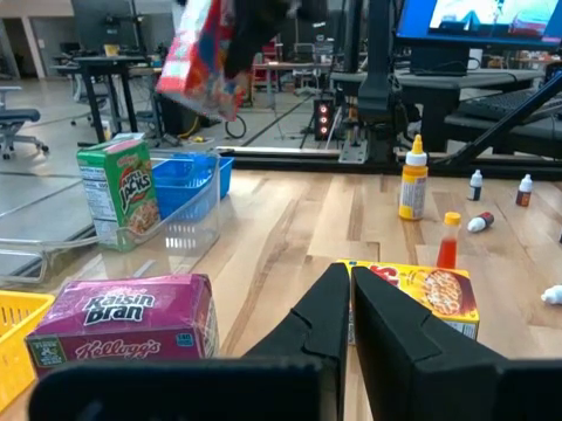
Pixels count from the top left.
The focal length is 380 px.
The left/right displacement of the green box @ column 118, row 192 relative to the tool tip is 24.8 cm left.
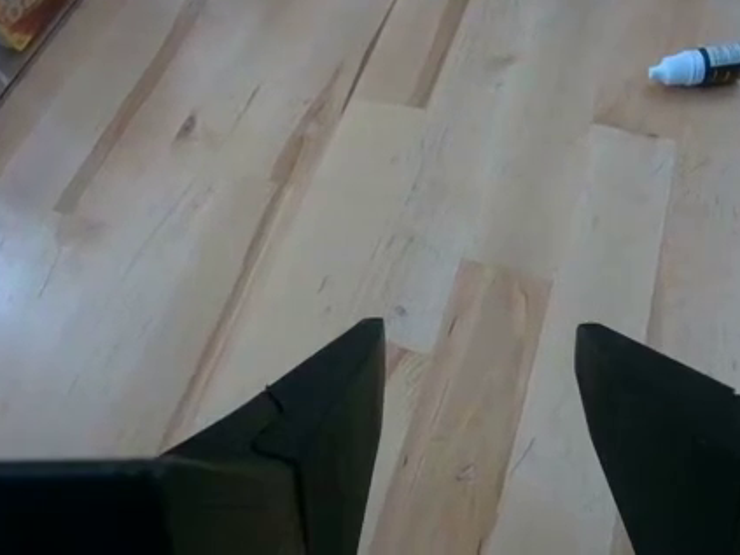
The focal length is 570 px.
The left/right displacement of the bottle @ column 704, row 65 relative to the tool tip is 12.8 cm right.
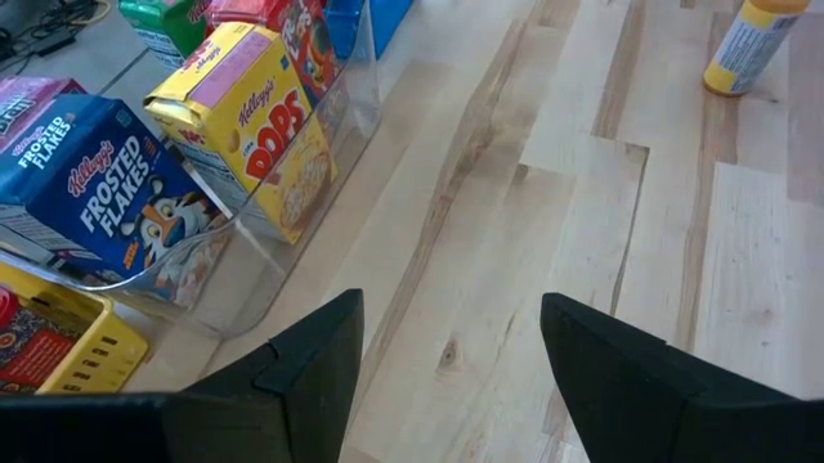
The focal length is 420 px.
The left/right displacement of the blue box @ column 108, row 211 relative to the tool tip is 17.1 cm left.
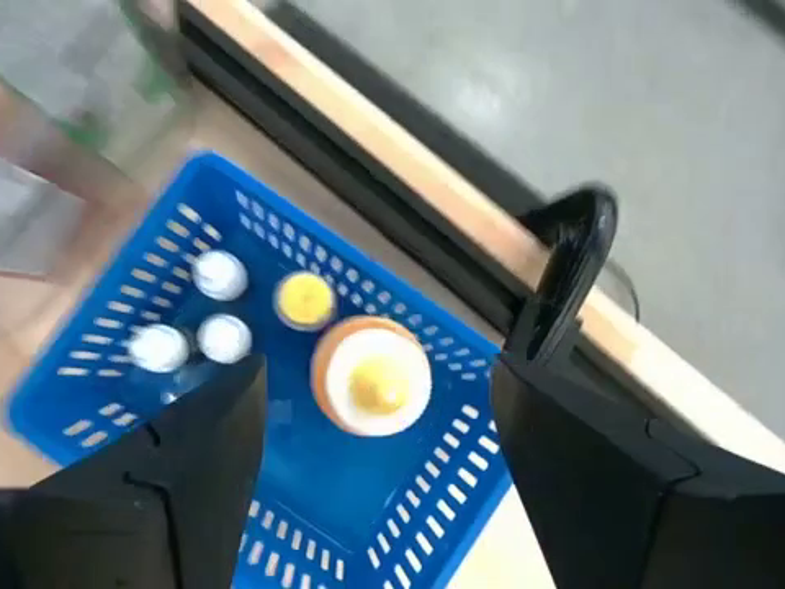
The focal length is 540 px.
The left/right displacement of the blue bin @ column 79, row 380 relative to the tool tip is 10.8 cm left.
